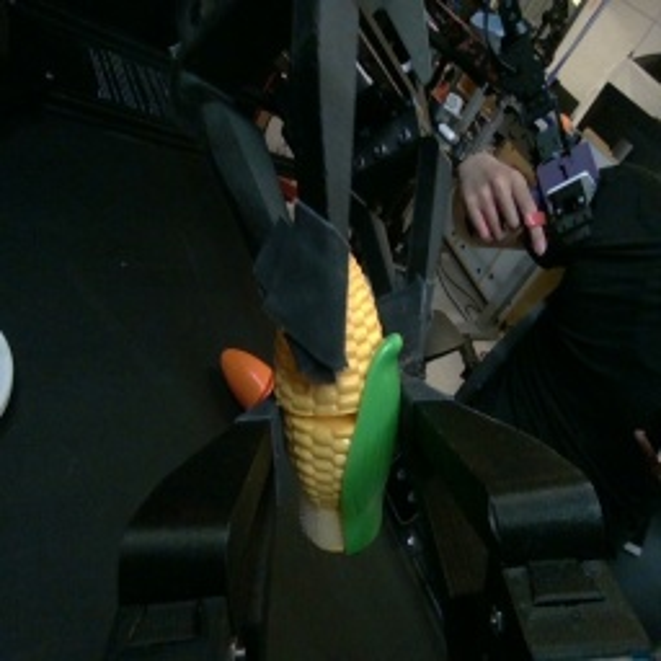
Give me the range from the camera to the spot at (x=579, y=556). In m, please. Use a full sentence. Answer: From the lens, the spot at (x=579, y=556) is about 0.072 m away.
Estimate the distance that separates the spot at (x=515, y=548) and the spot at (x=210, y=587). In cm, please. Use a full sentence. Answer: Going straight from the spot at (x=515, y=548) to the spot at (x=210, y=587) covers 5.4 cm.
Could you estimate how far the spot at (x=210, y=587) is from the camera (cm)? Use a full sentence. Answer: The camera sees the spot at (x=210, y=587) at a depth of 6.9 cm.
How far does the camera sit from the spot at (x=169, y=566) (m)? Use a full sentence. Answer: The depth of the spot at (x=169, y=566) is 0.069 m.
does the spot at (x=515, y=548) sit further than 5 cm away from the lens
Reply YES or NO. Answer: YES
